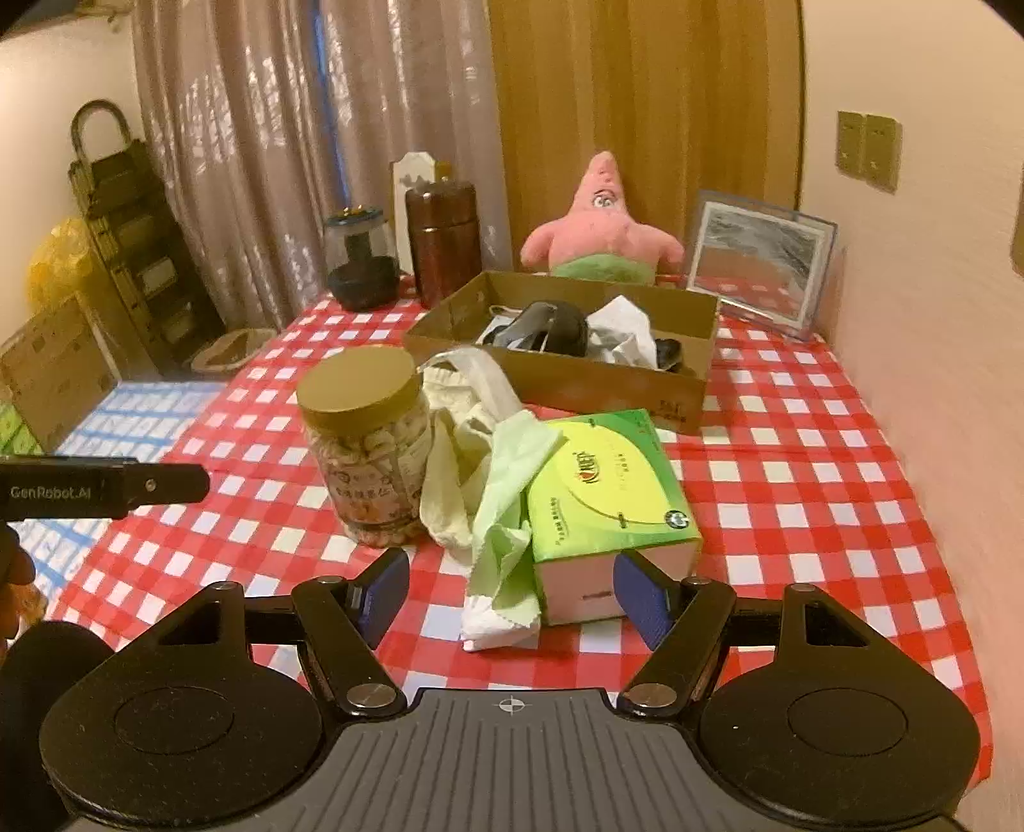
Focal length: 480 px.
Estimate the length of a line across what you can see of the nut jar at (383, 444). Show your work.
Actual size ≈ 8.9 cm
Edge pixels: (316, 460), (431, 434)
Size in pixels = √((431 - 316)² + (460 - 434)²) = 118 px
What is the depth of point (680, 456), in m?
0.42
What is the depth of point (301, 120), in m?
1.34
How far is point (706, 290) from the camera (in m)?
0.63
